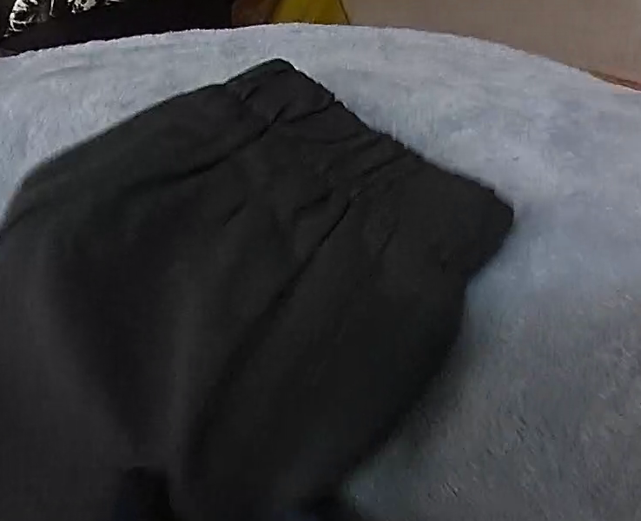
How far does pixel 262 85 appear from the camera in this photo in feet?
0.587

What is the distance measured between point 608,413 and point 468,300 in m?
0.045

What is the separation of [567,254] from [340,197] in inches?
2.50

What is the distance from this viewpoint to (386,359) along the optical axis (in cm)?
12.2

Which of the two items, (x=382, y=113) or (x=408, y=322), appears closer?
(x=408, y=322)

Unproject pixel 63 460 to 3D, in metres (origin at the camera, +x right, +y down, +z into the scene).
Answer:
(-0.064, 0.050, 0.119)

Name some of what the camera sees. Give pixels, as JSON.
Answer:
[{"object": "blanket", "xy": [624, 456]}]

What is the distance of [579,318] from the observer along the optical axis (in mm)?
121

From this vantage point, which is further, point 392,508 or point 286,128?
point 286,128

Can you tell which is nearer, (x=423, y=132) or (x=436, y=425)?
(x=436, y=425)

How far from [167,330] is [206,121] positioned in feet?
0.238

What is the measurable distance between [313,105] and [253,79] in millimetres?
25

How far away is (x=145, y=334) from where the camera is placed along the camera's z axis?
0.135 m

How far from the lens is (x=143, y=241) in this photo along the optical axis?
0.491ft

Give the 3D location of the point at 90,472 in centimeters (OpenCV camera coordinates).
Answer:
(-5.5, 5.2, 11.6)

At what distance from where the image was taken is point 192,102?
173 millimetres

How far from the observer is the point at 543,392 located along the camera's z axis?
0.115 meters

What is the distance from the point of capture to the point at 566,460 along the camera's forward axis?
4.15 inches
